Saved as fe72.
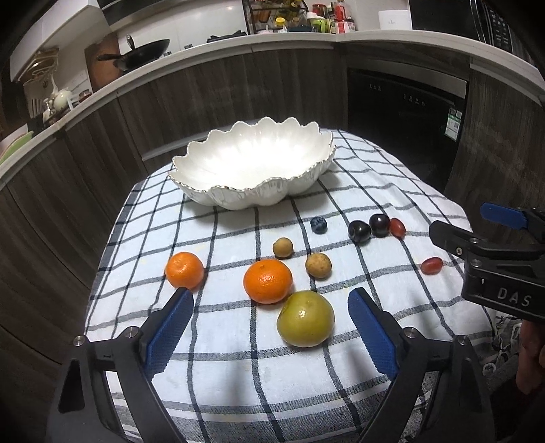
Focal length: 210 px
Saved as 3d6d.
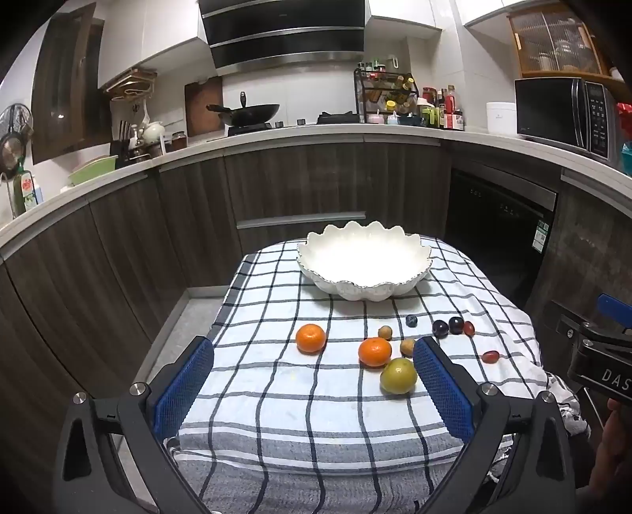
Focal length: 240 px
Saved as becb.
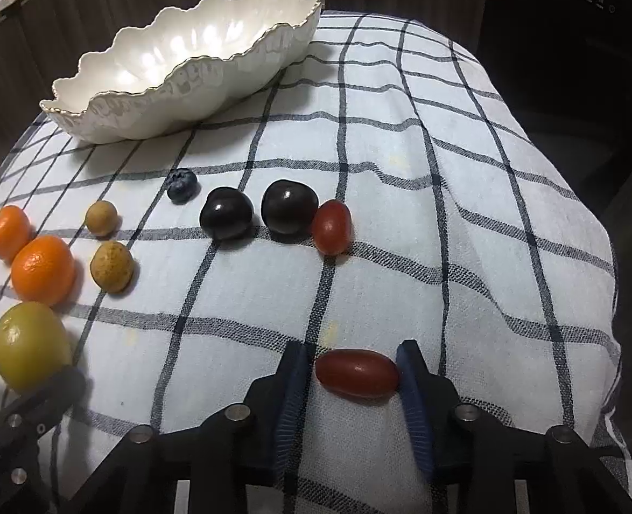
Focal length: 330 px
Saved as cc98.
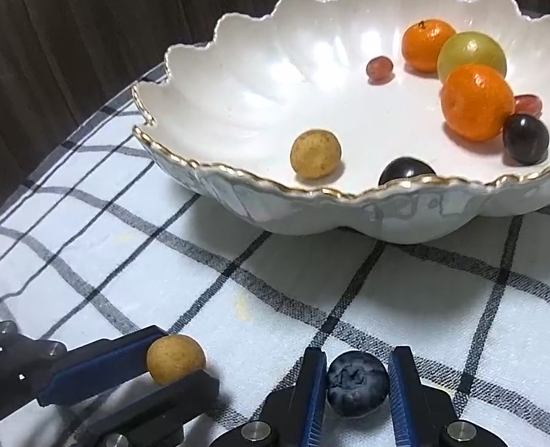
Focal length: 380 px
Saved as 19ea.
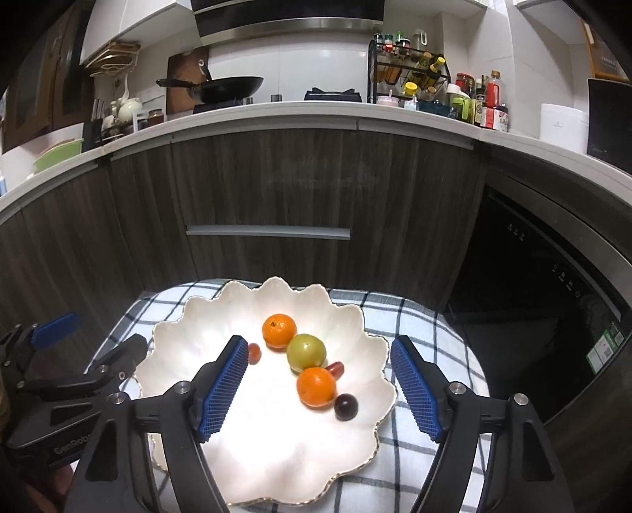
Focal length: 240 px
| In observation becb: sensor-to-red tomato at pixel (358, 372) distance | 109 mm |
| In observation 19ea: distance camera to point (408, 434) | 214 mm |
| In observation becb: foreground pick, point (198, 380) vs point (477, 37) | Point (198, 380) |
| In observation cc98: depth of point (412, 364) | 100 mm |
